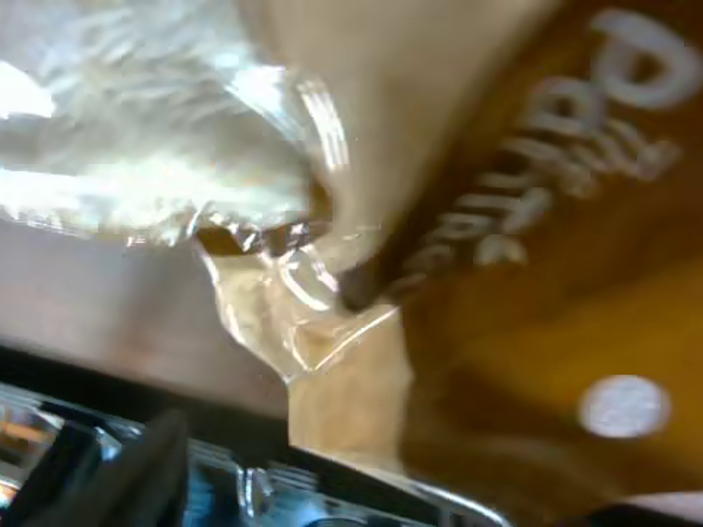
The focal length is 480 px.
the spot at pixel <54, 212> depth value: 13.4 centimeters.
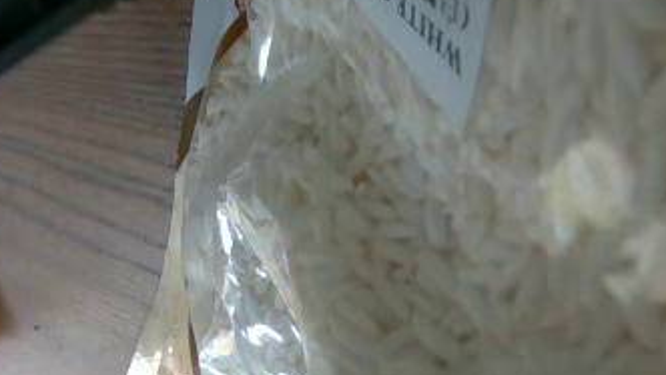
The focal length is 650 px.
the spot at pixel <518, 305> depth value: 6.8 centimeters.
